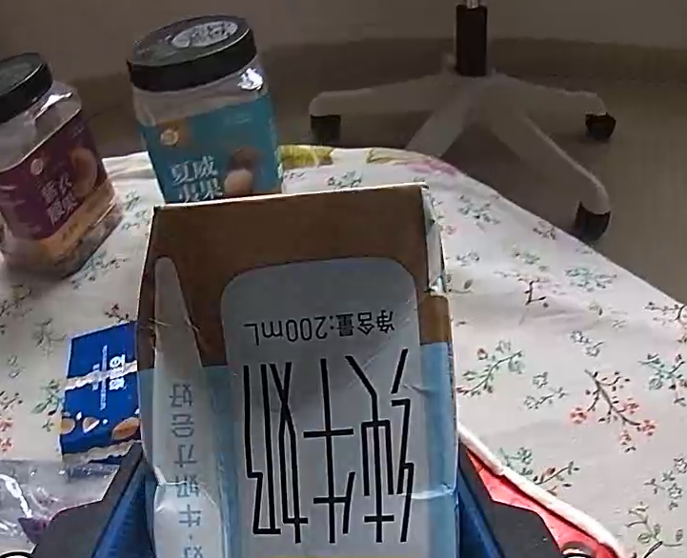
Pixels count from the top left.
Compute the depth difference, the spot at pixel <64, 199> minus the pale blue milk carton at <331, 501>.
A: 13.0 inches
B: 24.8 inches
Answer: A
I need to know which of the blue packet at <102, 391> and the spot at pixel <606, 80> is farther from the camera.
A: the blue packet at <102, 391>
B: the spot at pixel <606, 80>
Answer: B
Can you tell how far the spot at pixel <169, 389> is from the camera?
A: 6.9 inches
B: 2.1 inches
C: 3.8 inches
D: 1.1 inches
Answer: C
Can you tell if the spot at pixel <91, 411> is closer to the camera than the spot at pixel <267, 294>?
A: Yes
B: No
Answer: B
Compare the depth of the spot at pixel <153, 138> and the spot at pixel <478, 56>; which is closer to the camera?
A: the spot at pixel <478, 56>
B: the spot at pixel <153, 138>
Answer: B
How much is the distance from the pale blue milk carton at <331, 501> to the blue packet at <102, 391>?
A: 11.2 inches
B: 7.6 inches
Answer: A
